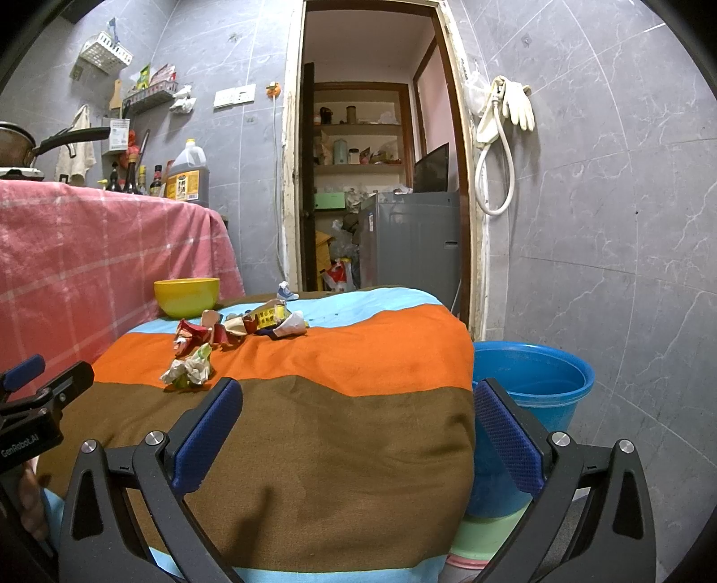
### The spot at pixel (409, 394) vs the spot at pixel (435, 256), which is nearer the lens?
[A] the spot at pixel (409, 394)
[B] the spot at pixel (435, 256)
A

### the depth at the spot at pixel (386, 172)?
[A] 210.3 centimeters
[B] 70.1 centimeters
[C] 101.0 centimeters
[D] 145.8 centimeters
A

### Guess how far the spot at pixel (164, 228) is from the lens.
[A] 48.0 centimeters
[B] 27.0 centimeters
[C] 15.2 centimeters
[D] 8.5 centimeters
A

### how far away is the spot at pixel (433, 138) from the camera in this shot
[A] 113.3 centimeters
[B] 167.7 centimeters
B

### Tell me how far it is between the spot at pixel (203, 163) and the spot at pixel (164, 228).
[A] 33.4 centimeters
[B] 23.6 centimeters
A

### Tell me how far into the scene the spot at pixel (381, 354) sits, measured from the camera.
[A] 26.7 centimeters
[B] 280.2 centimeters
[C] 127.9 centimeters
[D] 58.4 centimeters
A

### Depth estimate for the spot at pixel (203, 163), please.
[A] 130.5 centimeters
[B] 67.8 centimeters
B

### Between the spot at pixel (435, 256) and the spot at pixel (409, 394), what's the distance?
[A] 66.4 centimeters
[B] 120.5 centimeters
B

